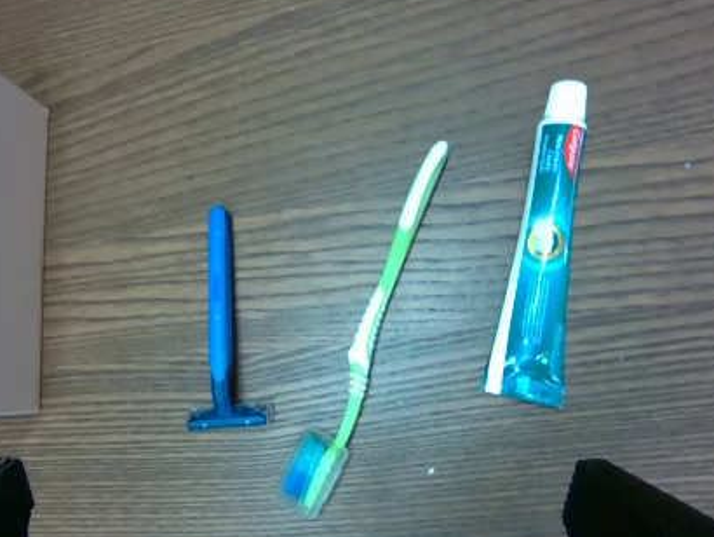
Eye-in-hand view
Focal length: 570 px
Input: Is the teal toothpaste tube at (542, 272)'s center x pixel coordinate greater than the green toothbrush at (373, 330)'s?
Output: Yes.
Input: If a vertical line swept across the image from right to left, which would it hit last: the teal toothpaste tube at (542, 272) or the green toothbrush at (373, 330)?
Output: The green toothbrush.
